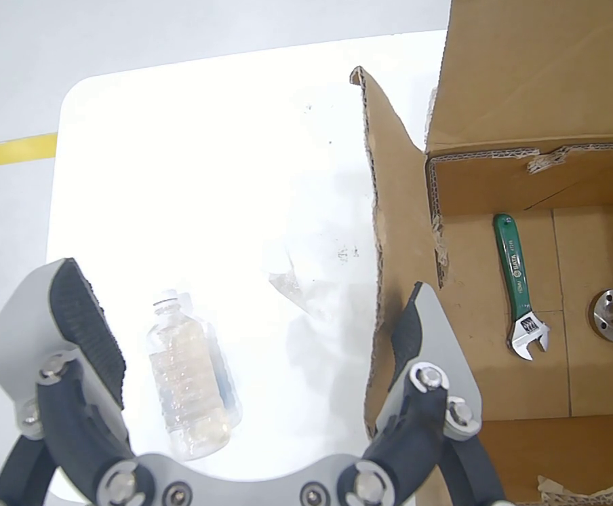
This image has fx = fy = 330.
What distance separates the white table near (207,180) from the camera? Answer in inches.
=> It's 16.2 inches away.
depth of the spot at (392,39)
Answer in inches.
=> 17.3 inches, roughly.
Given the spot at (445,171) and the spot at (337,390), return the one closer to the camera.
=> The closer one is the spot at (445,171).
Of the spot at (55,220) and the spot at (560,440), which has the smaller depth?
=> Pretty sure it's the spot at (560,440).
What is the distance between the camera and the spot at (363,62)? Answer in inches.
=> 17.1 inches or so.
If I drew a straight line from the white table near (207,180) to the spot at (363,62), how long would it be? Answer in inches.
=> Close to 9.8 inches.
